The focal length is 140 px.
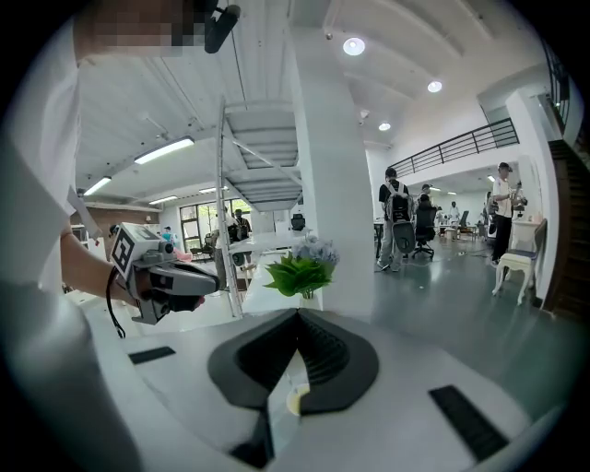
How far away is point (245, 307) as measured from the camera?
83.6 cm

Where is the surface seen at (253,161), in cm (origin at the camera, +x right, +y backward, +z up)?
(-45.8, -134.9, 81.7)

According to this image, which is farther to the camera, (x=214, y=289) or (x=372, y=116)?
(x=372, y=116)

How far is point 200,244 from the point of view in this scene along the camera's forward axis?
4451 millimetres

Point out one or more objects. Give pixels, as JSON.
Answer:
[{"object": "cup", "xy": [298, 398]}]

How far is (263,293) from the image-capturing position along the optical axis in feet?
3.392

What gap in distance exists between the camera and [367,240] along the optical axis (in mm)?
534

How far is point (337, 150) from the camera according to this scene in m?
0.484

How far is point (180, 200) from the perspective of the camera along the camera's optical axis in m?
4.187

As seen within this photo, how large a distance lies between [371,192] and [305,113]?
419mm

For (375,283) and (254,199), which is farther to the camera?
(375,283)

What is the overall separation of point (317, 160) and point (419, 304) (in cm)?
176.2

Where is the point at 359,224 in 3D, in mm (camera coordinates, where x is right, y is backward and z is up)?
(250, -523, 53)

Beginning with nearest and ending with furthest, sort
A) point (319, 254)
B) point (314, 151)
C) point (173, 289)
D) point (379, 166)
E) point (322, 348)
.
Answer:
point (322, 348), point (173, 289), point (319, 254), point (314, 151), point (379, 166)

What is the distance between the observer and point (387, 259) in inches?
86.31

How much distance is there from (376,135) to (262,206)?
18.858 feet

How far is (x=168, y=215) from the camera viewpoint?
415.9cm

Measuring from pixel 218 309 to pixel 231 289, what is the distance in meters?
1.473
